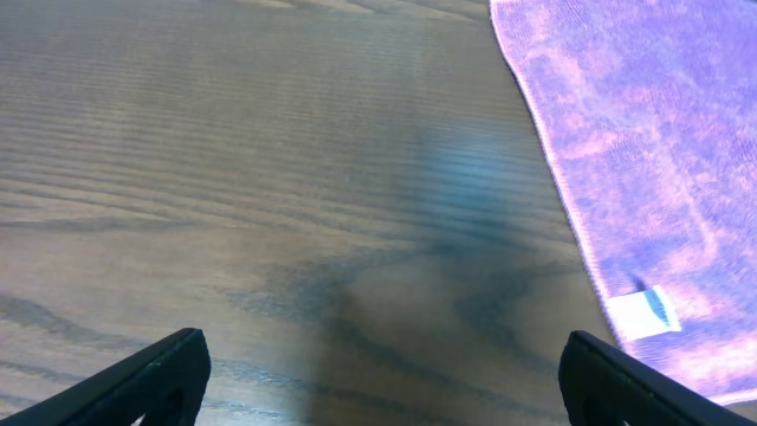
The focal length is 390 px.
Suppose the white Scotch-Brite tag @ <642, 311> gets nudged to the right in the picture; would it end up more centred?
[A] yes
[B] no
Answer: [B]
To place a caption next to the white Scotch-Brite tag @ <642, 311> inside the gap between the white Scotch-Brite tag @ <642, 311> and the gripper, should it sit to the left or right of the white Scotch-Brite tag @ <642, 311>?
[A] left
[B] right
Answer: [A]
